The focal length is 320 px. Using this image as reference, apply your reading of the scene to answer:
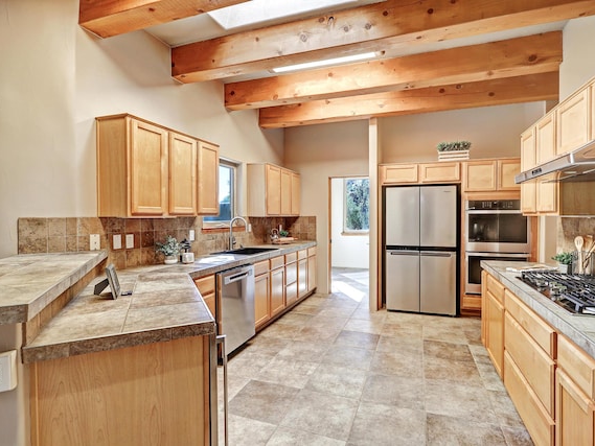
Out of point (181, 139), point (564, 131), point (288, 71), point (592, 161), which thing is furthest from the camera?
point (288, 71)

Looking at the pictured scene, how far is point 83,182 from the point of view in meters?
2.50

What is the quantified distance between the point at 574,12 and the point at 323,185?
3876mm

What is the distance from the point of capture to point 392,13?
2444 millimetres

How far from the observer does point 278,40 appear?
9.32 ft

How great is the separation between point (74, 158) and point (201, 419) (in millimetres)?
2124

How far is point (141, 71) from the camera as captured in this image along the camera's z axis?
2.97 m

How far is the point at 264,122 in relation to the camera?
5061 mm

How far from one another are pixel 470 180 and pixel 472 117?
1.18 metres

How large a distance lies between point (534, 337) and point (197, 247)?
3162 mm

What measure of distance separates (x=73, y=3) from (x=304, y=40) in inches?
68.4

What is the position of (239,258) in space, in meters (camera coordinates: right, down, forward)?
(-0.61, 0.38, 3.43)

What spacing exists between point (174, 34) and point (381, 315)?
4.12 metres

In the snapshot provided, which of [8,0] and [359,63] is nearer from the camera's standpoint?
[8,0]

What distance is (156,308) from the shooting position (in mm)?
1558

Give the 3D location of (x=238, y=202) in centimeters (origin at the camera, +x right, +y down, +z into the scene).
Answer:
(-84, -30, 464)

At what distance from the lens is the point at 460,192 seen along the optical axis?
4345 mm

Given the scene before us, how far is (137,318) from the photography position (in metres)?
1.42

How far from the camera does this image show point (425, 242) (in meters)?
4.43

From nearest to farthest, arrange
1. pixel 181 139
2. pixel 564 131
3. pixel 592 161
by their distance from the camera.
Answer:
pixel 592 161 < pixel 564 131 < pixel 181 139

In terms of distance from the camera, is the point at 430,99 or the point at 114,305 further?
the point at 430,99

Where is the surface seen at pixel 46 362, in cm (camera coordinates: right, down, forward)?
(-89, 50, 117)

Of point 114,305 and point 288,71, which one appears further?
point 288,71
